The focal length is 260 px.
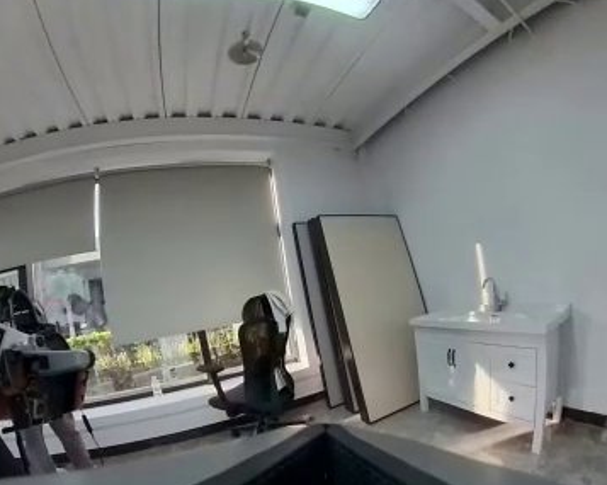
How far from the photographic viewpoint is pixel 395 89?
2360 mm

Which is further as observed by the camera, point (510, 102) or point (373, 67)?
point (373, 67)

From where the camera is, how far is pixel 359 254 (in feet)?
7.591

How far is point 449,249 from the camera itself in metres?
2.060

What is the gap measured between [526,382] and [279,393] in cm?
162.0

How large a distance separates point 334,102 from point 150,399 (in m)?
3.388

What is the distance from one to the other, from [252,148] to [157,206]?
3.660 ft

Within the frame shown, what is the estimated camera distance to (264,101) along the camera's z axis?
96.77 inches

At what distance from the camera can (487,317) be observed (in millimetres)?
1442

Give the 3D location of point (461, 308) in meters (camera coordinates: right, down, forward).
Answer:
(1.371, 0.532, 1.923)

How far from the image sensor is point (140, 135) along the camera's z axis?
2.267 m

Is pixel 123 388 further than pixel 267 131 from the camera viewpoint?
No

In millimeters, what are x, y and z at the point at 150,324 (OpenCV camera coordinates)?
(-1447, 699, 2166)

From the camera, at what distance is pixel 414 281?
238.0 cm

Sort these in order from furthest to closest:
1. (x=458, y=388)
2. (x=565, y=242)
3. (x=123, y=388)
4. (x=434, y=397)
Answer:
(x=123, y=388), (x=434, y=397), (x=458, y=388), (x=565, y=242)

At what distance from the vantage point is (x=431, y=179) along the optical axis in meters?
2.232

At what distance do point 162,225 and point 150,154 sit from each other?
70.9 cm

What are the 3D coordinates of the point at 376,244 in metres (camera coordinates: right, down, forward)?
(0.698, 0.003, 2.423)

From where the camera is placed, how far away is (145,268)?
2.279 m

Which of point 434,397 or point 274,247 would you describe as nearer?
point 434,397

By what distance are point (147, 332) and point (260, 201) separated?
174.0cm

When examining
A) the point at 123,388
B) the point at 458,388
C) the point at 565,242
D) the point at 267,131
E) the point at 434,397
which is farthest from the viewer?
the point at 267,131

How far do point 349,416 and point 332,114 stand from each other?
3.066 m
